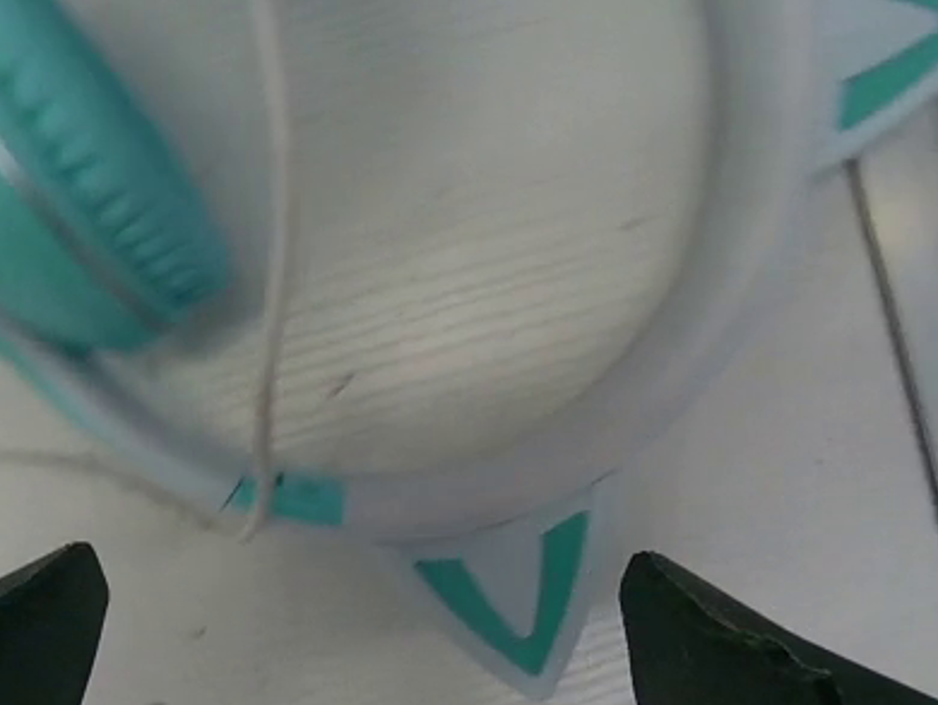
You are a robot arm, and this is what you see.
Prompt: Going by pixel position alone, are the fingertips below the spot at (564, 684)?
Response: No.

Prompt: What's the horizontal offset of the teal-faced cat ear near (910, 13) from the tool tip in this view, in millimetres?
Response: 106 millimetres right.

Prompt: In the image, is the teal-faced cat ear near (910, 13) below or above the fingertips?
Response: Above.

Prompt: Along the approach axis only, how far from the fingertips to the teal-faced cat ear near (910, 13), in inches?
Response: 4.1 inches.

